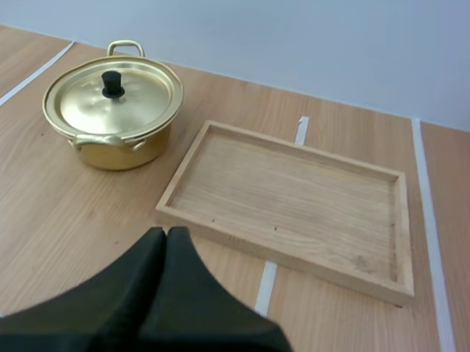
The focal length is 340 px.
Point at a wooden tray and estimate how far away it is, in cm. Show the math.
Location: (321, 213)
Edge pixels: (180, 163), (409, 242)
Apparent span = √((409 - 180)² + (242 - 163)²) = 242 px
Real span ≈ 26.4 cm
Distance = focal length × real span / apparent span = 340 × 26.4 / 242 = 37.1 cm
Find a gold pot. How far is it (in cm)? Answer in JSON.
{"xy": [115, 103], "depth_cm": 40.5}
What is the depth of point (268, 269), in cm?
34.6
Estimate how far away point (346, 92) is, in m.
0.530
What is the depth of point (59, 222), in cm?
37.6
